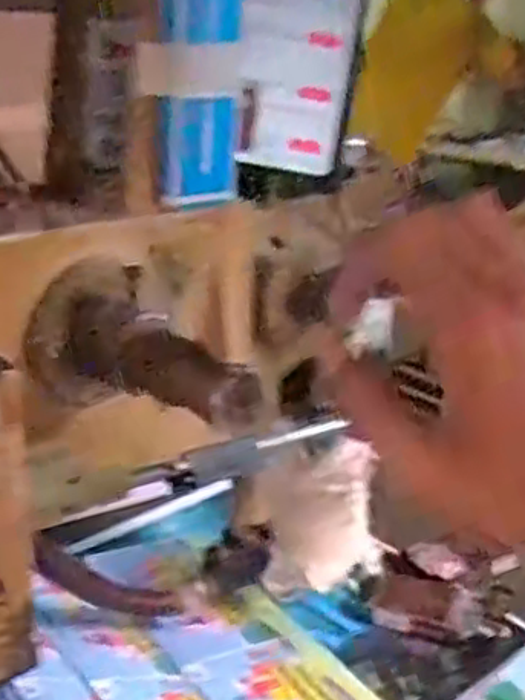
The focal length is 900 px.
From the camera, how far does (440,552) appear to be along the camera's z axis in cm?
72.5

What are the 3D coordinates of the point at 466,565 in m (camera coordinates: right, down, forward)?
(0.161, 0.171, 0.700)

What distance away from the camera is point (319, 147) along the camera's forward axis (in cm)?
51.9

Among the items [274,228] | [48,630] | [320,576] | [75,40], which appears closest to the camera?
[75,40]

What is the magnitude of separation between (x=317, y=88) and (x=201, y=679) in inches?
14.61

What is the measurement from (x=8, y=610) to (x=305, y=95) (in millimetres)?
330

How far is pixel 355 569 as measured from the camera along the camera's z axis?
643 mm

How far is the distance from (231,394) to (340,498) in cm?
29.9

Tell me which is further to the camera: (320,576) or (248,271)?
(320,576)

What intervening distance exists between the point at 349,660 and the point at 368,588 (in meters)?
0.053

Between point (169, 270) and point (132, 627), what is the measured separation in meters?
0.279

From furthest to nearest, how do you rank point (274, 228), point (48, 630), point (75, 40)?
point (48, 630) > point (274, 228) > point (75, 40)

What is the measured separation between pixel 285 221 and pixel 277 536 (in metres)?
0.234

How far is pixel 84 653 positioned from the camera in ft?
1.815

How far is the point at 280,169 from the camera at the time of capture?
51.8 centimetres

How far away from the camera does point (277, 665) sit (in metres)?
0.601

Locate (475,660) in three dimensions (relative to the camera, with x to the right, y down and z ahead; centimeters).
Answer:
(14.9, 21.7, 61.4)

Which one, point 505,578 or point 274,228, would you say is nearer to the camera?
point 274,228

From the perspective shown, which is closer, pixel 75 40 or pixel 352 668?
pixel 75 40

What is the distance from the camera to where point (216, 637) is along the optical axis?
616 millimetres

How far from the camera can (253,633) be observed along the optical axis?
634 mm

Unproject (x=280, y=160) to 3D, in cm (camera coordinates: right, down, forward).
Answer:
(1.0, -10.6, 51.8)

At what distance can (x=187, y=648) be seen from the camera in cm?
59.9
